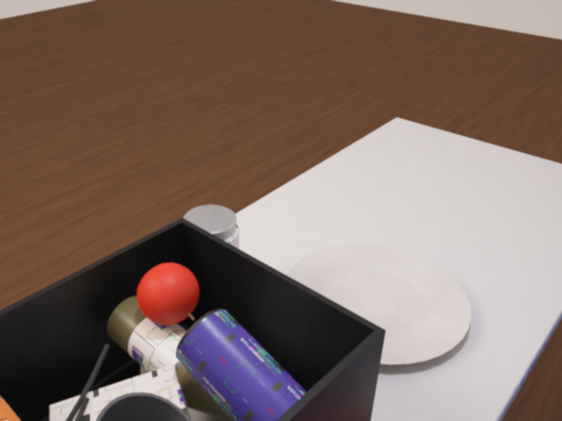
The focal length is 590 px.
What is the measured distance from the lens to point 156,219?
217.7 cm

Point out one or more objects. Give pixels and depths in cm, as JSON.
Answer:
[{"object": "can", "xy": [237, 369], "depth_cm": 52.5}, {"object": "plate", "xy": [391, 296], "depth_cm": 88.4}]

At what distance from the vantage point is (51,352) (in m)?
0.645

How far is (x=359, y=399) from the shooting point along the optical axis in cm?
59.4

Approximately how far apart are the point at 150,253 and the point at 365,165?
0.662 meters

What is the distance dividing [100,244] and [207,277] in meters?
1.393

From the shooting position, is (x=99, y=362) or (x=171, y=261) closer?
(x=99, y=362)

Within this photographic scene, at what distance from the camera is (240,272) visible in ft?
2.266

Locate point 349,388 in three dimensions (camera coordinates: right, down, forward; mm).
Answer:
(65, 170, 563)

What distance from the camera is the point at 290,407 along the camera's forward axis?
0.494 meters

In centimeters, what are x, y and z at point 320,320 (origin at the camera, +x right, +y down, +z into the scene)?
(4.2, 11.7, 62.7)

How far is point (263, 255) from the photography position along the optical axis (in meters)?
0.970

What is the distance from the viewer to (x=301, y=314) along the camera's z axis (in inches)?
25.38

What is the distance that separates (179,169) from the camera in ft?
8.289

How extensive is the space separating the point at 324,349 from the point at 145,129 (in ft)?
7.927

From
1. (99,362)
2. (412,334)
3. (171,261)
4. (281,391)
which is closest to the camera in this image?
(281,391)

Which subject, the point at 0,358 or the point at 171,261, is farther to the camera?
the point at 171,261

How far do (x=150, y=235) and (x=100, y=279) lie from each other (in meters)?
0.081
